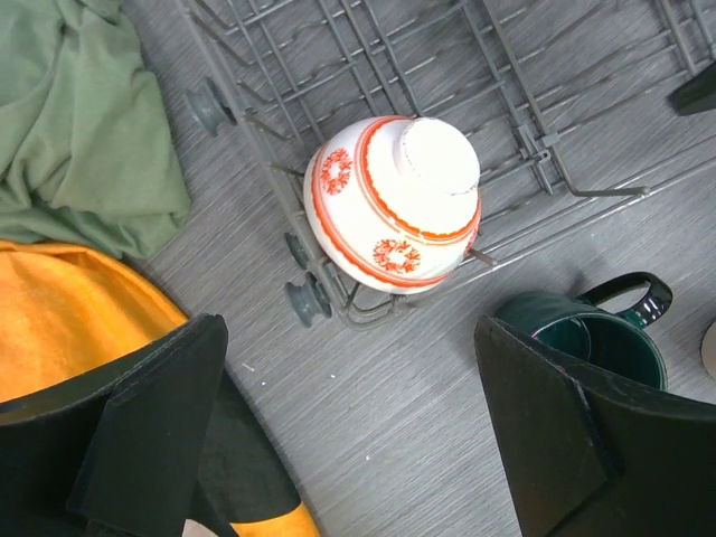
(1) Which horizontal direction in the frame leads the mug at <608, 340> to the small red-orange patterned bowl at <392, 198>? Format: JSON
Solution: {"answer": "left"}
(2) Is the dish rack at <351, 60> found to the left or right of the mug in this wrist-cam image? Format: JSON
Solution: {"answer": "left"}
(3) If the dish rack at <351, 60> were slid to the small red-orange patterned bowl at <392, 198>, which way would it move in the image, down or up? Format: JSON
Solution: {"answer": "down"}
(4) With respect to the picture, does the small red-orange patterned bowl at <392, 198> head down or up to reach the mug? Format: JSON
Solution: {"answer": "down"}
